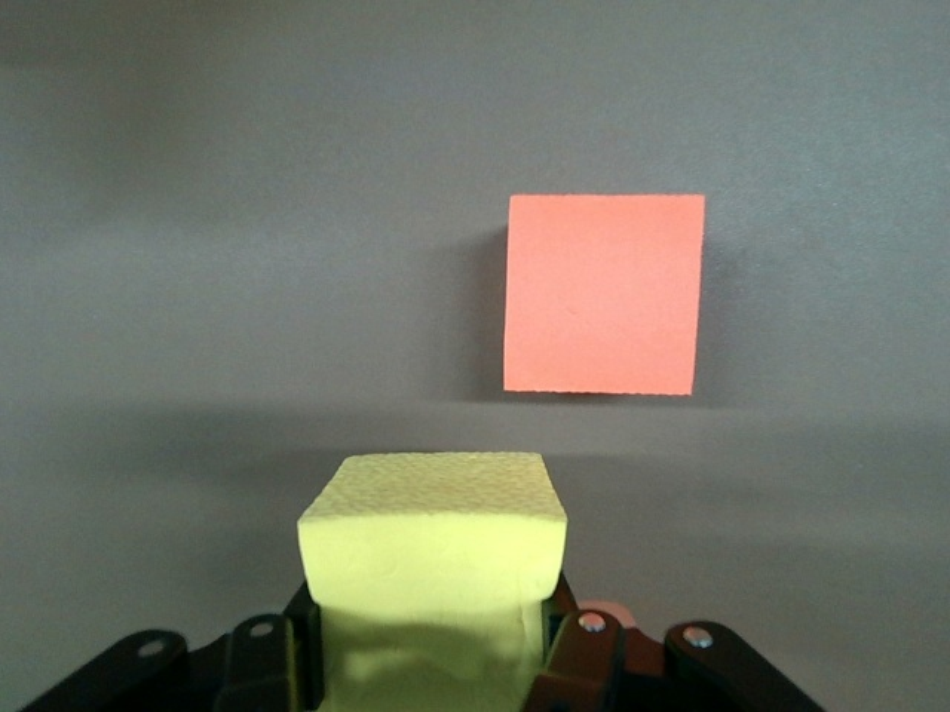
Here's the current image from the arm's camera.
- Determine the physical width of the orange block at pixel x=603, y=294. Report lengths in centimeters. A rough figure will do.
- 6 centimeters
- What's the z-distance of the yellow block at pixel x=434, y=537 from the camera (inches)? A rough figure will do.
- 5 inches
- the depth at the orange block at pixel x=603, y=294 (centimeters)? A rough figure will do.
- 18 centimeters
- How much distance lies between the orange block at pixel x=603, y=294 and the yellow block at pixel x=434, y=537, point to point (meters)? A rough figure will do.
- 0.10 meters
